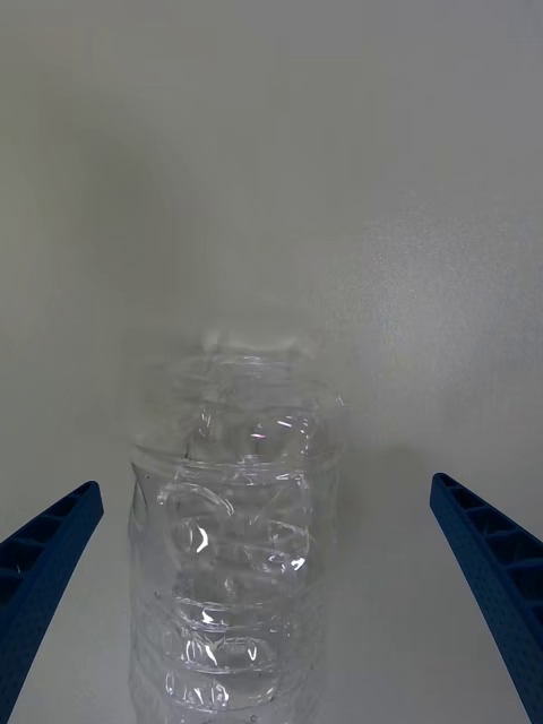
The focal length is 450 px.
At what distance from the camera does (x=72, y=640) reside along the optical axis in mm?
182

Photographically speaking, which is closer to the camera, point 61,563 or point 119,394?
point 61,563

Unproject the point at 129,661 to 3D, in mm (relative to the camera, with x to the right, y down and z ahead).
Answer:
(-58, 123, 182)

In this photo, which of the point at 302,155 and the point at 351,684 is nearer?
the point at 302,155

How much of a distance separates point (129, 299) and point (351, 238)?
3.11 inches

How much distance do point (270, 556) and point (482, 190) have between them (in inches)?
5.73

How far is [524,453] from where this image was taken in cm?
15.7

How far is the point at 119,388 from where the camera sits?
0.161 metres

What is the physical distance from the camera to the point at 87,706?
0.188 m

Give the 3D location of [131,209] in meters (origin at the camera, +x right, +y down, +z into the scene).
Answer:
(-0.047, -0.052, 0.150)

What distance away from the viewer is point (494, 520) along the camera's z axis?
12.8cm

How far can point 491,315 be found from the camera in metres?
0.149

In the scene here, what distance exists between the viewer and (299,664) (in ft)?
0.567

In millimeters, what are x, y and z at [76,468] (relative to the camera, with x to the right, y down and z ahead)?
(-74, 40, 168)

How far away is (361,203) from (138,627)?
18.2 cm

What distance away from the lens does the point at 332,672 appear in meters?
0.178

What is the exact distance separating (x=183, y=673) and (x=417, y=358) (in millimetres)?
150

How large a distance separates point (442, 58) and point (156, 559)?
0.198 m

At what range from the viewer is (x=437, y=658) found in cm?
17.3

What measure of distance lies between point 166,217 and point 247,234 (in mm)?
28

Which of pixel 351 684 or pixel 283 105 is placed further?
pixel 351 684
